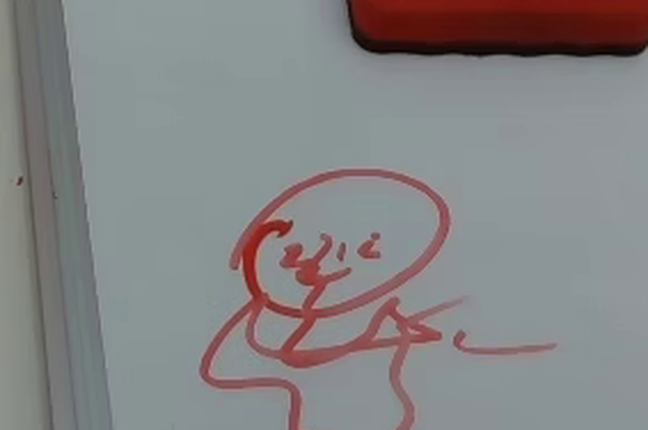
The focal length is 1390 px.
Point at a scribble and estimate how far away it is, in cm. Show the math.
Location: (312, 291)
Endpoints: (230, 262), (437, 345)
Apparent size = √((437 − 230)² + (345 − 262)²) = 223 px
Physical size ≈ 6.6 cm
Depth = focal length × physical size / apparent size = 1390 × 6.6 / 223 = 41.1 cm
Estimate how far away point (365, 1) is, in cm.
48.7
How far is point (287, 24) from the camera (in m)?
0.496
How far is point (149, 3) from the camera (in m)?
0.498
